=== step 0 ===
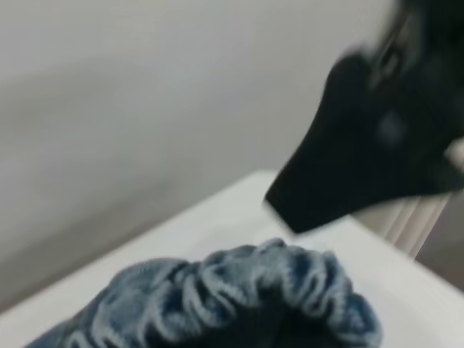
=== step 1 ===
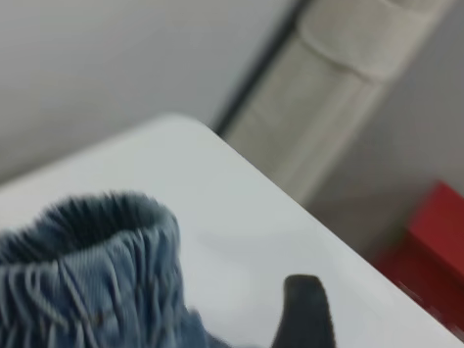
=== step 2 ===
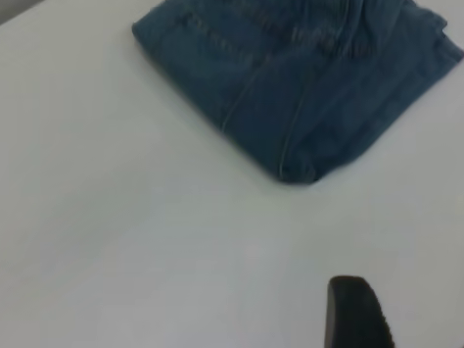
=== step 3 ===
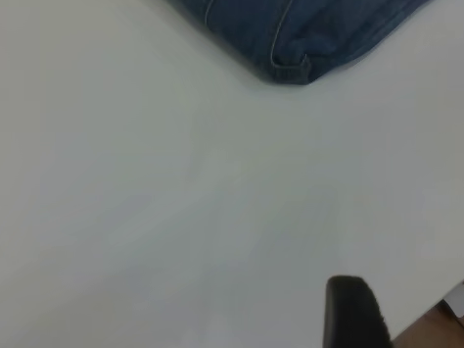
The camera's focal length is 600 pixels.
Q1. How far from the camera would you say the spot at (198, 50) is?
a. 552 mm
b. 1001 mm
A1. a

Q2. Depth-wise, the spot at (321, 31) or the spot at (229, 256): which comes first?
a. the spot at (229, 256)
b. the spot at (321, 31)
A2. a

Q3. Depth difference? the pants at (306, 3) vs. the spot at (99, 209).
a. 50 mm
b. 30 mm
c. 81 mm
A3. c

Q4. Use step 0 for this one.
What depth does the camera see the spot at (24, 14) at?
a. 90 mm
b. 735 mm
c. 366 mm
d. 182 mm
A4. c

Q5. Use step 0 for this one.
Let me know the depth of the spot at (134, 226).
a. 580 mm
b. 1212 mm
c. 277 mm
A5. a

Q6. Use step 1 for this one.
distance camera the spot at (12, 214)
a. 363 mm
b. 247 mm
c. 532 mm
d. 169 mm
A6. a

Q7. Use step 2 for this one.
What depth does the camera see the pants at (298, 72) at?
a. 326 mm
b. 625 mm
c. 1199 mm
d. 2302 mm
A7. b

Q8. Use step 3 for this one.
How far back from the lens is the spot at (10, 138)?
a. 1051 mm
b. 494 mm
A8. b

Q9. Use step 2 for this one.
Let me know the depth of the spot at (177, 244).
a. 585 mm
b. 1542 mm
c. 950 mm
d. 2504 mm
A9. a

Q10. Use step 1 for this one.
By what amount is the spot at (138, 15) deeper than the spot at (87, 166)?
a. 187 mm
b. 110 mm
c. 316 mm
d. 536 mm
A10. b

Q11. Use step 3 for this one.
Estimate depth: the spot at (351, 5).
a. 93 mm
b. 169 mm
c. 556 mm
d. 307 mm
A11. c

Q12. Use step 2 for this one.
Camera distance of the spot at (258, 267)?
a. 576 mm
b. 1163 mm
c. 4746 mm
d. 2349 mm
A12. a

